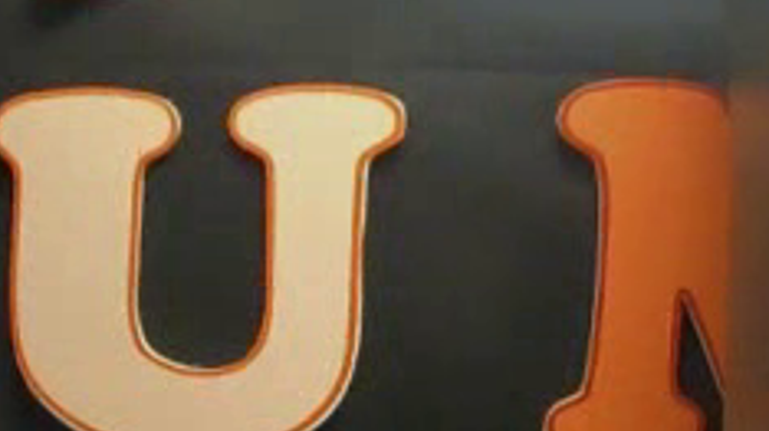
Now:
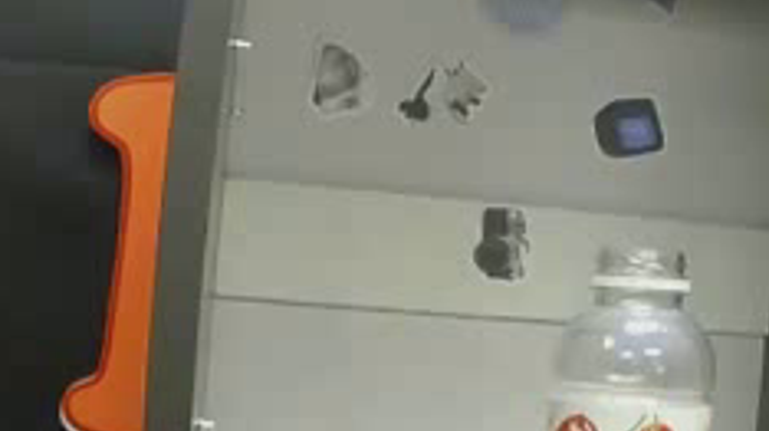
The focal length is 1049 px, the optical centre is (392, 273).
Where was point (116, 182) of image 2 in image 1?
[593, 191]
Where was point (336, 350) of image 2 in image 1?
out of view
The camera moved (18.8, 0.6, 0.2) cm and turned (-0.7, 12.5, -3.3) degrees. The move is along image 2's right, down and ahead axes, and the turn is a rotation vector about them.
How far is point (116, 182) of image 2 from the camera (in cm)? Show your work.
Same point in image 1: (593, 191)
Lens distortion: too large to triangulate
Estimated depth ≈ 75.9 cm
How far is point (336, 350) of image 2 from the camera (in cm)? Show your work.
Same point in image 1: out of view, so can't triangulate
Estimated depth ≈ 61.2 cm
